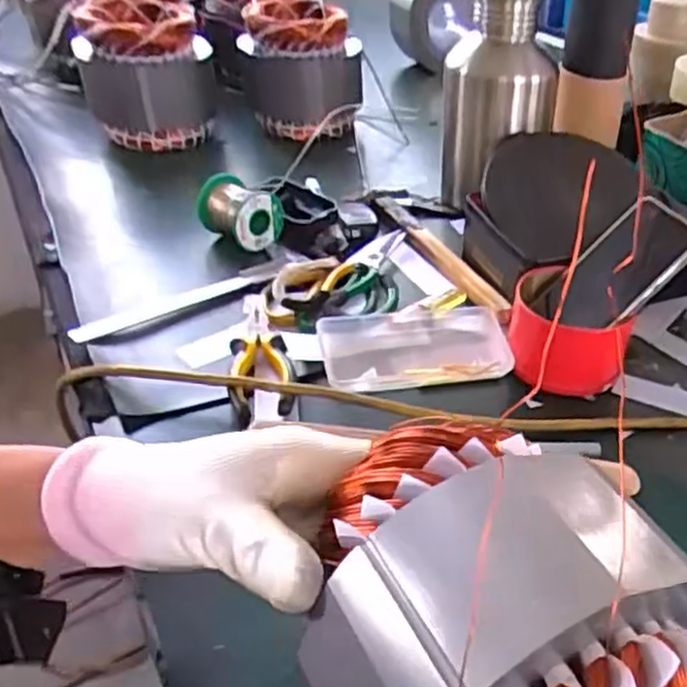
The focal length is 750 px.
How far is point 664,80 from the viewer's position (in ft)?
3.79

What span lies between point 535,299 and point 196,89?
59.3 centimetres

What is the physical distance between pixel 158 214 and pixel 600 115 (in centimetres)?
52.0

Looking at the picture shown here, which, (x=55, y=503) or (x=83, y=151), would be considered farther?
(x=83, y=151)

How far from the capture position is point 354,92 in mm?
1082

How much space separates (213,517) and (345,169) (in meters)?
0.79

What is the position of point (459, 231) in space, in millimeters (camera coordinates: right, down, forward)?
(136, -123, 867)

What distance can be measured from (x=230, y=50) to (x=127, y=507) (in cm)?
90.0

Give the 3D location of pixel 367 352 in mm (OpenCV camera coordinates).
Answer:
(24, 11, 658)

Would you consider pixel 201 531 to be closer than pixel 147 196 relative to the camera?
Yes

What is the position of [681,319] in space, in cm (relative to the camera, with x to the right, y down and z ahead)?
(33.7, -2.5, 71.0)

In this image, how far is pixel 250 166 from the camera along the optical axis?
111.3 centimetres

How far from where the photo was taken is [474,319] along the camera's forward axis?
66.7cm

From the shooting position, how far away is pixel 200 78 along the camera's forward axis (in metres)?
1.04

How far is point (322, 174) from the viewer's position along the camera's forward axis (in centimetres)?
100.8

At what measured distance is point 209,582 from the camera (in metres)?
0.46

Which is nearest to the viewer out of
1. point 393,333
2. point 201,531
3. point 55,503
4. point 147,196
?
point 201,531

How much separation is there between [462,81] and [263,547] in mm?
660

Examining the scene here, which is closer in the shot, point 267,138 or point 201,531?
point 201,531

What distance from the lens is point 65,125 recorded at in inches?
42.82

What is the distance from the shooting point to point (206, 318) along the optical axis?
717 mm

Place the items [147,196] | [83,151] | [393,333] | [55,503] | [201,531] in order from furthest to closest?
[83,151]
[147,196]
[393,333]
[55,503]
[201,531]

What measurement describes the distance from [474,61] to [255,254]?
30.8 cm
